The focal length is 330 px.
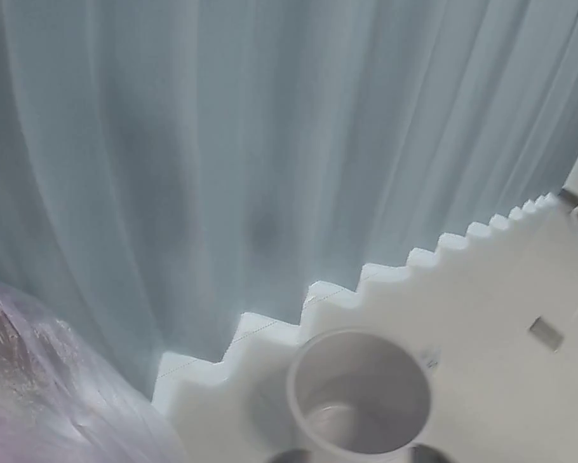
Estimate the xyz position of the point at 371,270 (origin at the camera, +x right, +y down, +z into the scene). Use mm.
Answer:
(258, 122, 1011)

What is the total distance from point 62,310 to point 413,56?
736mm

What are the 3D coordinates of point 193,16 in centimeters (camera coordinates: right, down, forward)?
(-10.9, -23.3, 33.0)

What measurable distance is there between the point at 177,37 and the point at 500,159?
3.368ft

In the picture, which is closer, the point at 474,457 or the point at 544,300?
the point at 474,457

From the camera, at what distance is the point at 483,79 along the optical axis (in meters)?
0.688

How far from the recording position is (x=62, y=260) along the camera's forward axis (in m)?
0.383

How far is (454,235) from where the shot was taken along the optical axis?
3.915ft

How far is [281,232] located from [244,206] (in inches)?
3.38

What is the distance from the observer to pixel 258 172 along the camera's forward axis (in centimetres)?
58.8

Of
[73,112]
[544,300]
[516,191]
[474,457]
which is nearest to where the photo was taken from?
[73,112]

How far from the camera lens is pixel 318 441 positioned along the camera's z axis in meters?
0.366

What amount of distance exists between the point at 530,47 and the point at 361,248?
0.729 metres

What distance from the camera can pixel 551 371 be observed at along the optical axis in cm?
68.0

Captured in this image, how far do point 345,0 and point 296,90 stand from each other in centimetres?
15.1

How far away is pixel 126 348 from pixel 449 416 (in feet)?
2.229

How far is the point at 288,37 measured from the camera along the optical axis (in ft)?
1.511

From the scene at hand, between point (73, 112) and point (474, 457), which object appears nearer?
point (73, 112)

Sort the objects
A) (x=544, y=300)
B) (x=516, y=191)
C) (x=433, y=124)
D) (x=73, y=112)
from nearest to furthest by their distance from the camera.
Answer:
(x=73, y=112) → (x=433, y=124) → (x=544, y=300) → (x=516, y=191)

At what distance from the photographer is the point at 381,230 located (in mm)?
904

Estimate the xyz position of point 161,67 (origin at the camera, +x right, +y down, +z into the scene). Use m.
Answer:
(-0.152, -0.192, 0.367)

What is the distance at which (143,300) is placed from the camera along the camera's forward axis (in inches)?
23.22

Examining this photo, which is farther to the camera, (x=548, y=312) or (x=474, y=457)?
(x=548, y=312)
